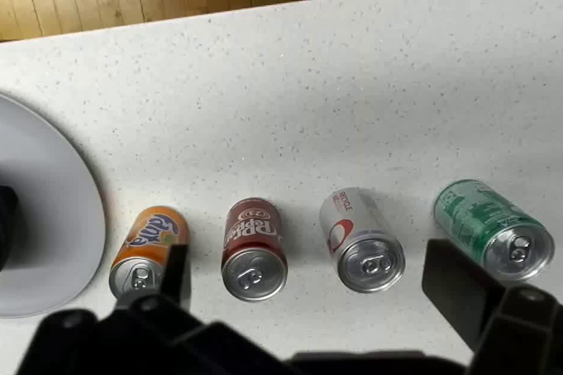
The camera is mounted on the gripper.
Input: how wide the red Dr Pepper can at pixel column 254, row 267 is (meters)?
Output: It measures about 0.049 meters.
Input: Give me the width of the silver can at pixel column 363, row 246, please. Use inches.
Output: Probably around 2.0 inches.
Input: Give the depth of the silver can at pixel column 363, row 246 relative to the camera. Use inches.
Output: About 13.6 inches.
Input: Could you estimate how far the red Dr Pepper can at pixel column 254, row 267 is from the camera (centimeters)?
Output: About 36.0 centimeters from the camera.
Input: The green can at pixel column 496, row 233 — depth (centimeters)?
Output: Estimated at 33.9 centimeters.
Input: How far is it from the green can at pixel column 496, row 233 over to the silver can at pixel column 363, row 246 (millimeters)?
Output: approx 102 millimeters
